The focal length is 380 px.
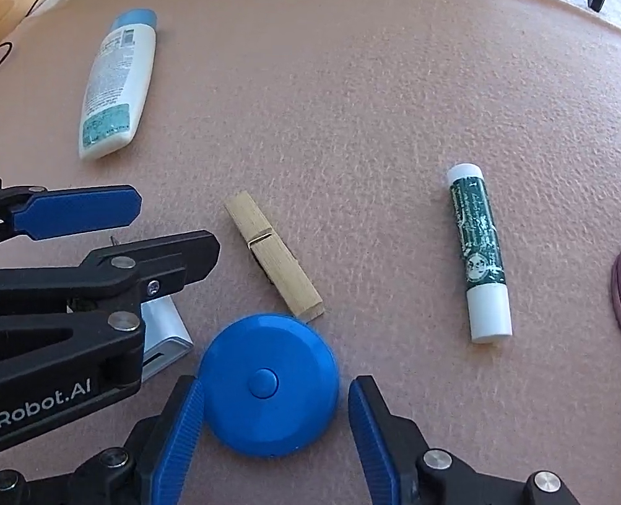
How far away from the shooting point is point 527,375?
0.121m

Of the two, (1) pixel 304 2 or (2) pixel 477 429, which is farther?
(1) pixel 304 2

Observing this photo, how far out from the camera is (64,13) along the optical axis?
345 millimetres

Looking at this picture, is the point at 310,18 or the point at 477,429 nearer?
the point at 477,429

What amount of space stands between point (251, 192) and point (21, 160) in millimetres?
194

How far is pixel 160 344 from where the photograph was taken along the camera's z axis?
123 millimetres

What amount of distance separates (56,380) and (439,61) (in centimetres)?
22.9

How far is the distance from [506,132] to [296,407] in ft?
0.527

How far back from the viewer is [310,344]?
11.6 centimetres

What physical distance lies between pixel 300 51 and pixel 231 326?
17.5 cm

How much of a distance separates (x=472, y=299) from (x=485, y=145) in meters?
0.083

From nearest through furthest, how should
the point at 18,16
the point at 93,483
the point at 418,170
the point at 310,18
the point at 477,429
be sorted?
1. the point at 93,483
2. the point at 477,429
3. the point at 418,170
4. the point at 310,18
5. the point at 18,16

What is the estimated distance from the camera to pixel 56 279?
75 millimetres

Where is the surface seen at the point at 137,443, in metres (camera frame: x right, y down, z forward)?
(-0.041, 0.045, 0.076)

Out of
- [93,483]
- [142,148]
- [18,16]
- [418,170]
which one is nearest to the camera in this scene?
[93,483]

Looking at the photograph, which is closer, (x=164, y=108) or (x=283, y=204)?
(x=283, y=204)

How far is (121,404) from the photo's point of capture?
0.135m

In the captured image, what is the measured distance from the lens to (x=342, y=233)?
0.155 m

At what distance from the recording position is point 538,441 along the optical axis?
110 mm

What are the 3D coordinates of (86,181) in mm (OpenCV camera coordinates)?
(-128, -44, 192)

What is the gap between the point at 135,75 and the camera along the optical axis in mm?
196

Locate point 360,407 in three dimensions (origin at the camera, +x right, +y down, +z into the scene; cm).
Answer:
(1.5, 4.3, 10.1)

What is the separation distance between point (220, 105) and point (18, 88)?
0.265 meters
